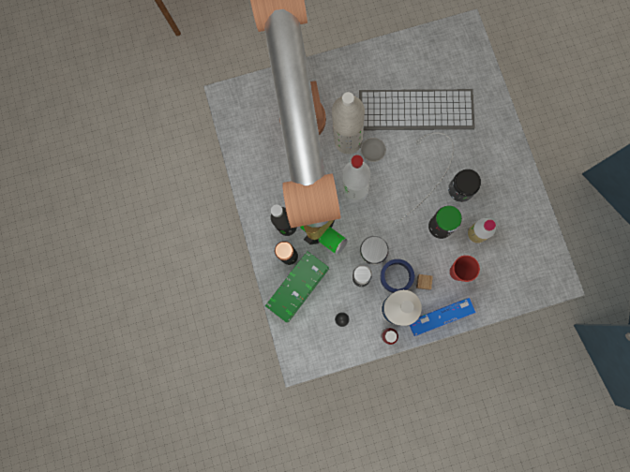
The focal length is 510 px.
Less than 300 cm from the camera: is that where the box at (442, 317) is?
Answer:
Yep
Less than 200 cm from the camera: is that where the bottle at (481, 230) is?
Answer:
Yep
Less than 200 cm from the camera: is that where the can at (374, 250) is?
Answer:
Yep
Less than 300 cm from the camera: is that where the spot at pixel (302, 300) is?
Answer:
Yep
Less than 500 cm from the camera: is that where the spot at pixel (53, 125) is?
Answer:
Yep
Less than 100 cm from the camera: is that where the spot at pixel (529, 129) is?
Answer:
Nope
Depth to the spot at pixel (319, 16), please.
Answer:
About 249 cm
